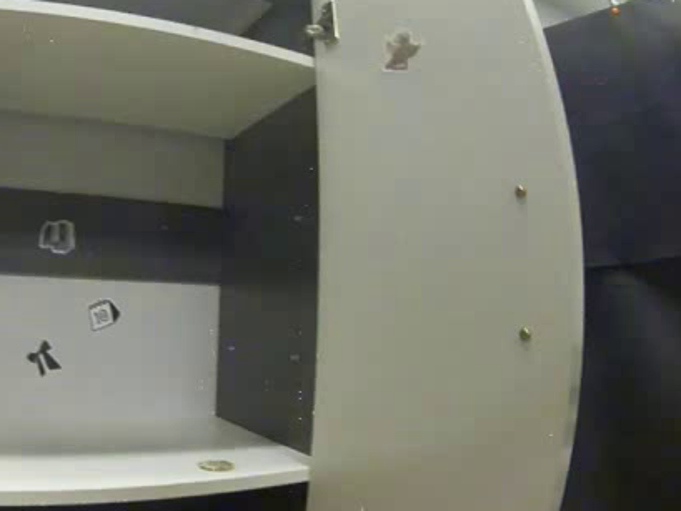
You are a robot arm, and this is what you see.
What's the z-distance of the small round disc @ (212, 465) from the camera?
1) 77 centimetres
2) 132 centimetres
3) 45 centimetres
3)
distance camera the grey cabinet @ (50, 247)
1) 28 centimetres
2) 13 centimetres
3) 58 centimetres
3)
Depth of the spot at (550, 465) from the viewer?
1) 27 centimetres
2) 55 centimetres
1)
